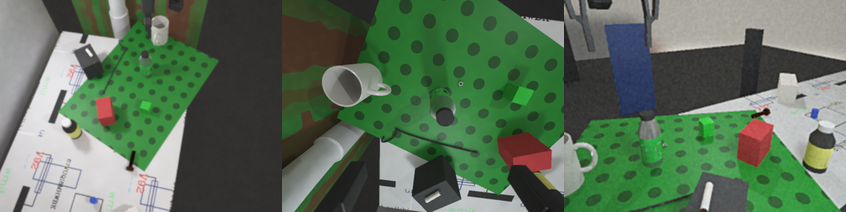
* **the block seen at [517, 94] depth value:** 29.2 cm
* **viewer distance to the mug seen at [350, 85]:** 31.5 cm
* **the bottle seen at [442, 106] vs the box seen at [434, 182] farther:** the box
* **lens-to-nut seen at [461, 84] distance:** 33.1 cm
